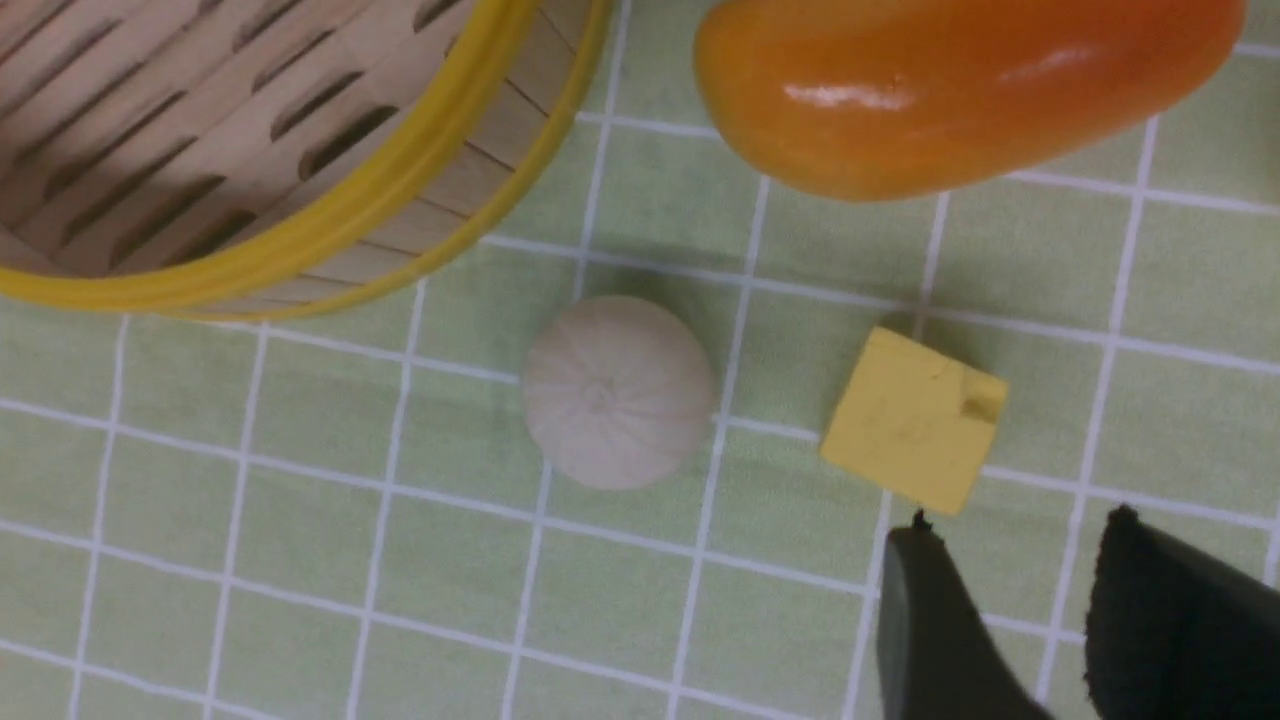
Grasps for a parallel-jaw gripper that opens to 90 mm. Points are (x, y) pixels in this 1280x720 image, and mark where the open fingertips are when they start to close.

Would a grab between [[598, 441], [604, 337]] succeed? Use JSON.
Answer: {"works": false, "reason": "too_narrow"}

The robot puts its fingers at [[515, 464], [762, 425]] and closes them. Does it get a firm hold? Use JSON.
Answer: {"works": true}

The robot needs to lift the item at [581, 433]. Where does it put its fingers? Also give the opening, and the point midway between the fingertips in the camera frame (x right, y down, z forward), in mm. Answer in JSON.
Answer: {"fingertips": [[617, 261], [641, 520]], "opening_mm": 74, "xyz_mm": [-9, 4, 257]}

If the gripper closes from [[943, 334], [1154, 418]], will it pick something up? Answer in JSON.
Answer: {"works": false, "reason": "finger_hits_object"}

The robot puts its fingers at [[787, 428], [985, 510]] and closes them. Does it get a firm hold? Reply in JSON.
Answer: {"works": true}

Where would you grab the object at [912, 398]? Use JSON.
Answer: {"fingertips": [[804, 371], [1013, 463]]}

